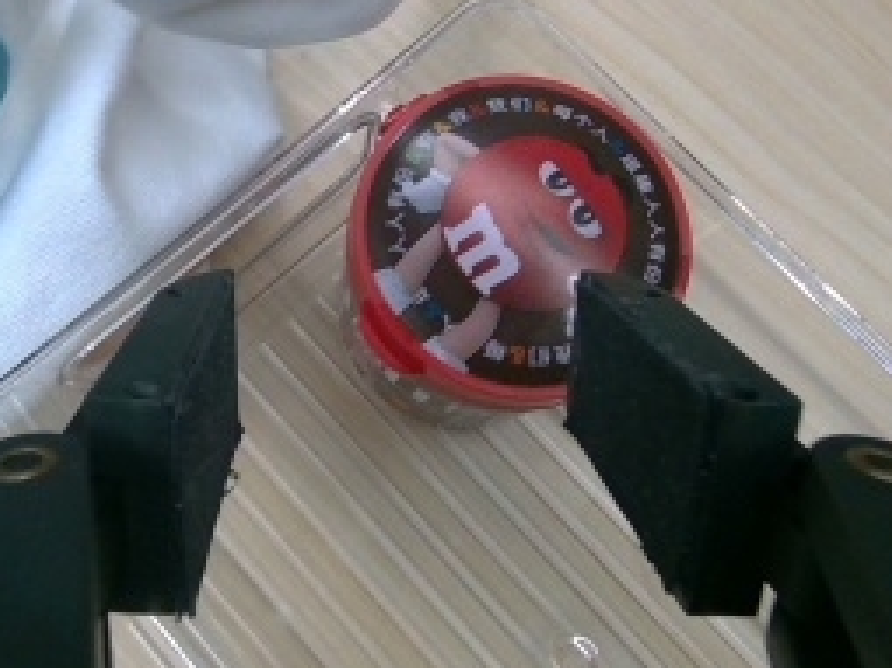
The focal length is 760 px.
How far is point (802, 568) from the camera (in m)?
0.07
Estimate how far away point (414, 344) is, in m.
0.14
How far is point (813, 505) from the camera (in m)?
0.06
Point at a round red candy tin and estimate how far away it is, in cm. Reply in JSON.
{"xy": [515, 197], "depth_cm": 14.1}
